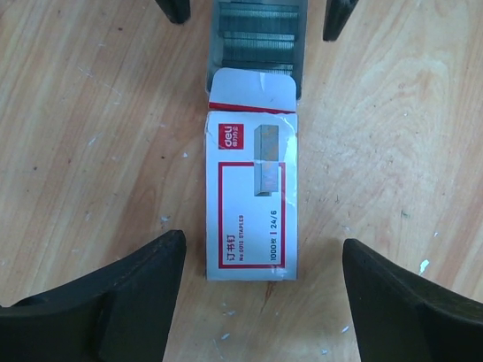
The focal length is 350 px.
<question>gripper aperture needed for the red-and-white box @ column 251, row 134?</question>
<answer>About 3.6cm</answer>
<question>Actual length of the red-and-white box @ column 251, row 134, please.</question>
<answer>About 8.4cm</answer>
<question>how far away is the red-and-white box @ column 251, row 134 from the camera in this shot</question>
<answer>About 13.8cm</answer>
